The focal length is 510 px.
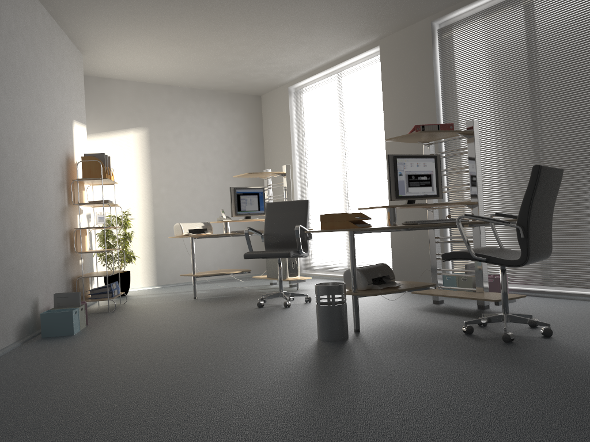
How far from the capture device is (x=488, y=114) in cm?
513

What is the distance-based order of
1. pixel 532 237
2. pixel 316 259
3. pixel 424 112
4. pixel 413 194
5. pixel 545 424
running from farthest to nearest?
pixel 316 259 → pixel 424 112 → pixel 413 194 → pixel 532 237 → pixel 545 424

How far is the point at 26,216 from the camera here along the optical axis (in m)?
4.15

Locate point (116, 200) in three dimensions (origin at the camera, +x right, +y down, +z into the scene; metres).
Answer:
(-2.49, -0.29, 7.13)

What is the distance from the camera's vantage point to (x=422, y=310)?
4317 mm

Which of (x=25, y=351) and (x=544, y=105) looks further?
(x=544, y=105)

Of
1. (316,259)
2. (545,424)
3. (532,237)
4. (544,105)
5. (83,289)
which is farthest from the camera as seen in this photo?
(316,259)

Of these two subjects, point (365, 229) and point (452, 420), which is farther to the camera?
point (365, 229)

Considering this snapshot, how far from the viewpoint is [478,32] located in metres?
5.19

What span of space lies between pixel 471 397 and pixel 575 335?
1399 millimetres

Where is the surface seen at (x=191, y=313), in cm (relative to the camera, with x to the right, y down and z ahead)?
(-98, 88, 482)

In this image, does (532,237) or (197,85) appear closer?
(532,237)

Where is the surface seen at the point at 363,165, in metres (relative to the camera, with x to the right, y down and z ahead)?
(0.91, -0.74, 6.84)

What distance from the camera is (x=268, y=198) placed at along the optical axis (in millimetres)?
6898

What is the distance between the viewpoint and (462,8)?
208 inches

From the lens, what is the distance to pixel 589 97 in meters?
4.34

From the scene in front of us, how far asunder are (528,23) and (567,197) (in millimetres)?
1658

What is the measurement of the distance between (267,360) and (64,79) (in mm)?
4052

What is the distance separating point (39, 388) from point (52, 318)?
1.53 m

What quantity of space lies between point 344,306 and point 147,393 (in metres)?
1.42

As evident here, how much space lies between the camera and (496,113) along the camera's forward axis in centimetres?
506

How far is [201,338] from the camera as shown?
368cm

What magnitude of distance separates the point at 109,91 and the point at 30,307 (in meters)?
3.95
